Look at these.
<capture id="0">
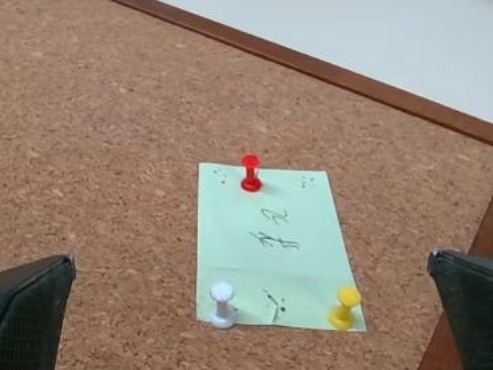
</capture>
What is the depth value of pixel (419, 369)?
14.7 cm
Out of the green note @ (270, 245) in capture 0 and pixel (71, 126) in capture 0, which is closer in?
The green note @ (270, 245) in capture 0
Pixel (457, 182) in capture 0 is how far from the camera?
22.3 cm
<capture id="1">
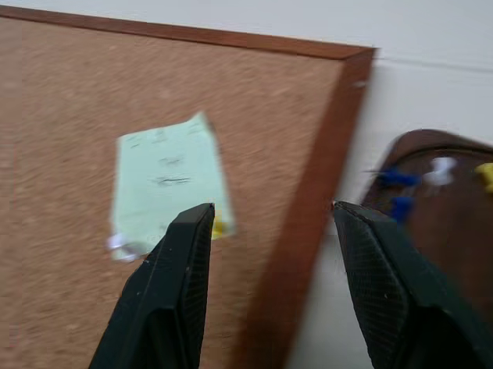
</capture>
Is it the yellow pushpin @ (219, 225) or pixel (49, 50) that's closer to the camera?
The yellow pushpin @ (219, 225)
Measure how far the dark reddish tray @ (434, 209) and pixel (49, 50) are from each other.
28.5 cm
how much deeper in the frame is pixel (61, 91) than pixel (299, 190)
6.6 cm
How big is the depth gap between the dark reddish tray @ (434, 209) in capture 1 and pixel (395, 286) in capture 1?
6.3 cm
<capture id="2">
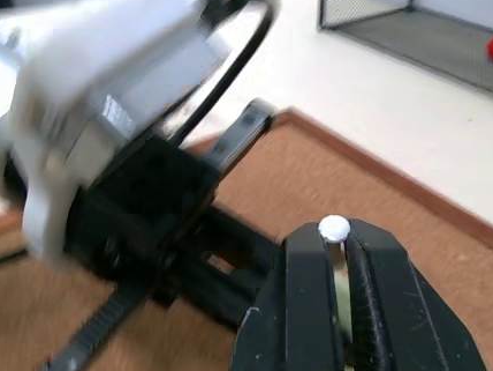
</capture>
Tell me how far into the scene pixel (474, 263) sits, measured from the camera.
25.1 cm
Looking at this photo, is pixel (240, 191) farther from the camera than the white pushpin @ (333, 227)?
Yes
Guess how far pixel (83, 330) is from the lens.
14.2 cm
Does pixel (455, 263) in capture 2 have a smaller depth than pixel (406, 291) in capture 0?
No
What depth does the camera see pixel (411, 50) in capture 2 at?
47.3 cm
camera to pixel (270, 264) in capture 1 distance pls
11.7 cm
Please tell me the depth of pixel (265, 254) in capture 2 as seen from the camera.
17.1 cm
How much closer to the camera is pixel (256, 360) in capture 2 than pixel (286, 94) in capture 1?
11.9 cm
